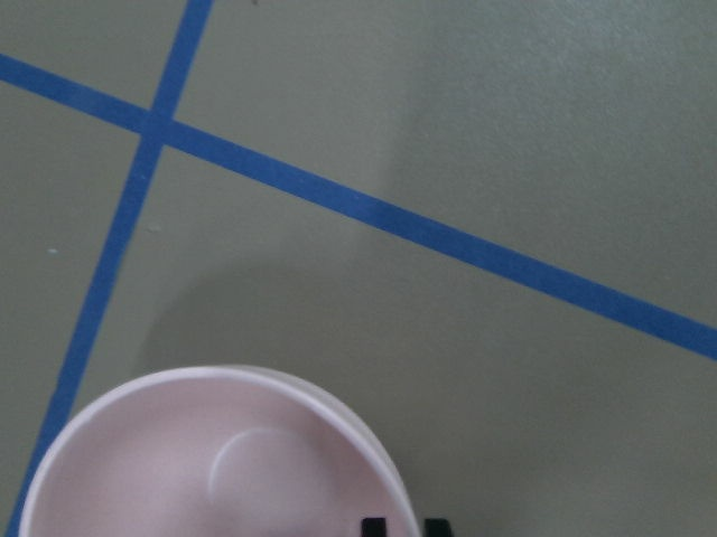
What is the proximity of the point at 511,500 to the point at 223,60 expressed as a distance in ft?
0.653

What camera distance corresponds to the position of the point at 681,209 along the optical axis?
0.180m

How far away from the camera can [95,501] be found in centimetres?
17.5

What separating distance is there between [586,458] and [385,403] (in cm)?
7.5

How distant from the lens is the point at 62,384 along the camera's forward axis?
0.214 m

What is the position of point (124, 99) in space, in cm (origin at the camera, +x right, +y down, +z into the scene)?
(-9.3, -6.7, 20.5)

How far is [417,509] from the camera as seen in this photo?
0.645 ft

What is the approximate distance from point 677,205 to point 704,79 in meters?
0.044

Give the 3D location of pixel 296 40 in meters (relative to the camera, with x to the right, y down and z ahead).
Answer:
(-0.024, -0.085, 0.195)

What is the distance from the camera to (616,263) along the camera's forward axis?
7.22 inches

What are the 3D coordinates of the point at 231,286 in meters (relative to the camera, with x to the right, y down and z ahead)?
(-0.050, 0.008, 0.203)

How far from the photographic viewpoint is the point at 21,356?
0.216 metres

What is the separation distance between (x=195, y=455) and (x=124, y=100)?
0.463ft

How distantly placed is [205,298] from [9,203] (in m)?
0.093

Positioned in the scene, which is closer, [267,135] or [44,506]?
[44,506]

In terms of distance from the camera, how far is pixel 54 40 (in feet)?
0.681

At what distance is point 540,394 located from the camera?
0.189 meters

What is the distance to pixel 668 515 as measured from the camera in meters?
0.185

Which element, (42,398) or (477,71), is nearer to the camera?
(477,71)

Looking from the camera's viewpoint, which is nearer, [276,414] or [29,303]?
[276,414]
